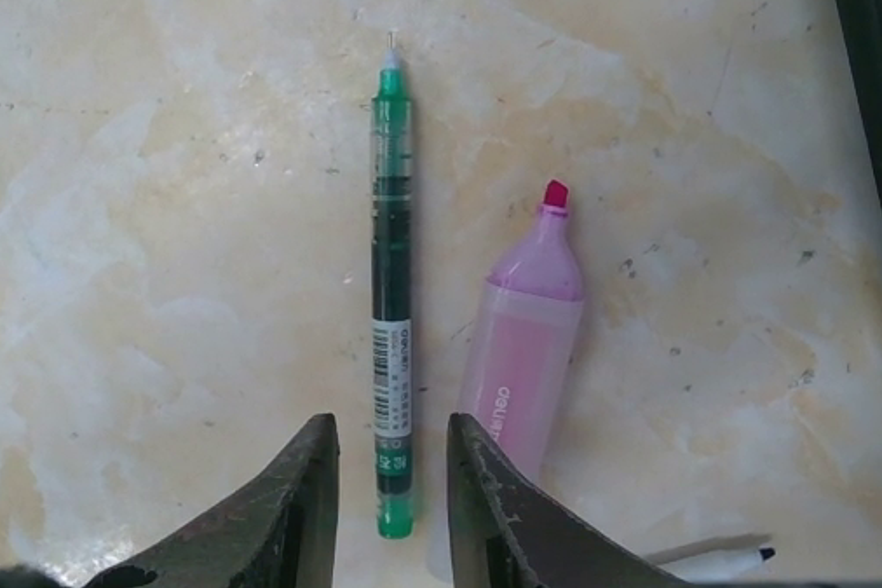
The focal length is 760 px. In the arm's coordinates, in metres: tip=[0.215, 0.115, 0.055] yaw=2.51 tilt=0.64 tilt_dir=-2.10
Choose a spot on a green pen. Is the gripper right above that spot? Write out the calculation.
Green pen: pixel (389, 105)
Where the gripper would land: (408, 374)
Gap right in the picture: about -0.004 m
Gap up in the picture: about 0.063 m
Picture right, in the arm's axes = (cos(yaw), sin(yaw)) = (cos(2.51), sin(2.51)) = (-0.807, 0.590)
Picture up, in the arm's axes = (-sin(yaw), cos(yaw)) = (-0.590, -0.807)
Move = gap right * picture right + gap up * picture up = -0.004 * (-0.807, 0.590) + 0.063 * (-0.590, -0.807) = (-0.034, -0.053) m
Target = tip + move = (0.215, 0.115) + (-0.034, -0.053) = (0.181, 0.062) m
Length of the move = sqrt((-0.034)^2 + (-0.053)^2) = 0.063 m
Lined up (within 0.02 m)? 0.063 >= 0.02, so no
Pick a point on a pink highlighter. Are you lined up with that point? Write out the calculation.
Pink highlighter: pixel (523, 341)
Where the gripper would land: (408, 374)
Gap right in the picture: about 0.027 m
Gap up in the picture: about 0.010 m
Picture right, in the arm's axes = (cos(yaw), sin(yaw)) = (cos(2.51), sin(2.51)) = (-0.807, 0.590)
Picture up, in the arm's axes = (-sin(yaw), cos(yaw)) = (-0.590, -0.807)
Move = gap right * picture right + gap up * picture up = 0.027 * (-0.807, 0.590) + 0.010 * (-0.590, -0.807) = (-0.028, 0.008) m
Target = tip + move = (0.215, 0.115) + (-0.028, 0.008) = (0.187, 0.123) m
Length of the move = sqrt((-0.028)^2 + 0.008^2) = 0.029 m
Lined up (within 0.02 m)? 0.029 >= 0.02, so no
